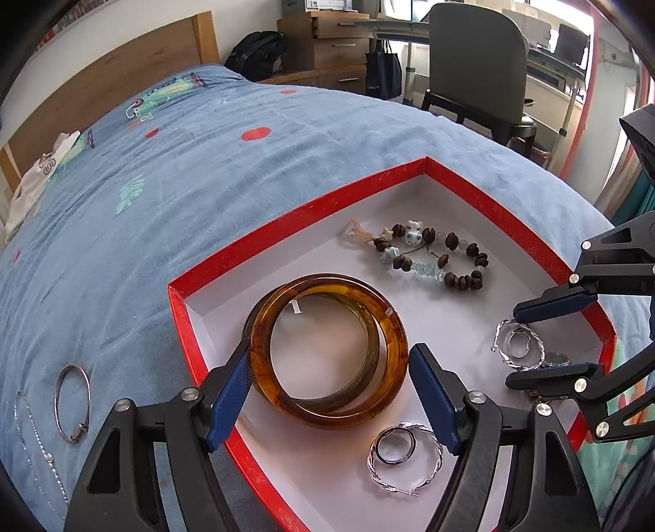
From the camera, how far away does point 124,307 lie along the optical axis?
142 mm

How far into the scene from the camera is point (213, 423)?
6.1 cm

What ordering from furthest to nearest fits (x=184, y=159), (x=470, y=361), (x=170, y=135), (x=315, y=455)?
(x=170, y=135) → (x=184, y=159) → (x=470, y=361) → (x=315, y=455)

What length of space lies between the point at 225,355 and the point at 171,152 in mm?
371

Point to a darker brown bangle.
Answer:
(319, 278)

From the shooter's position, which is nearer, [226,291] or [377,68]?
[226,291]

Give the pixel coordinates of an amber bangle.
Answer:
(328, 418)

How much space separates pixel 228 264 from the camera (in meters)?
0.13

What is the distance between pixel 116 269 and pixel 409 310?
242mm

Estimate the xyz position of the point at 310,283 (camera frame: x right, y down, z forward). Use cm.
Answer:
(-1.1, 0.2, 12.8)

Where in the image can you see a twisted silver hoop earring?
(500, 332)

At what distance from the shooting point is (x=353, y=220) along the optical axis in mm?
172

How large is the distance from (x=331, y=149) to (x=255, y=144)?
106 millimetres

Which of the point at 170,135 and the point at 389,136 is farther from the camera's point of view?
the point at 170,135

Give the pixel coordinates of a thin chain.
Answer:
(29,430)

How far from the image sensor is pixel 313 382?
0.12 meters

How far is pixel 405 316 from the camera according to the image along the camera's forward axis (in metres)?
0.14

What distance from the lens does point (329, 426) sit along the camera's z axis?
95 millimetres

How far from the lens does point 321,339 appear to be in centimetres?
13.3

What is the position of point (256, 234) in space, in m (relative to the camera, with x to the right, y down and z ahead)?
(-0.042, -0.025, 0.134)

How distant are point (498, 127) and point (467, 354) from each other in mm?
919

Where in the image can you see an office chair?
(475, 61)

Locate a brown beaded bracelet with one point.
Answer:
(452, 240)
